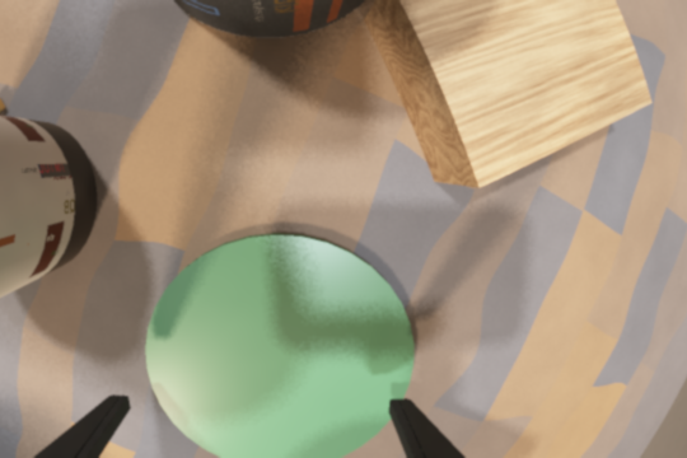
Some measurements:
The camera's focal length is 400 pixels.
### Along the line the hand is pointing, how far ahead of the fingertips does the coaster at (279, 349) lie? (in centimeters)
About 1.9 cm

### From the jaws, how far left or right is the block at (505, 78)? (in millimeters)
Right 62 mm

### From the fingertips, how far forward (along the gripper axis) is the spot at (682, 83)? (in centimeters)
About 2.2 cm

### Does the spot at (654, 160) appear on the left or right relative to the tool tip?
Right

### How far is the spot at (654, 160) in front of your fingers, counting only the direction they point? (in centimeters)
About 2.3 cm

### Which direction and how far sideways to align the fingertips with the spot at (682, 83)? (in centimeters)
Right 18.8 cm

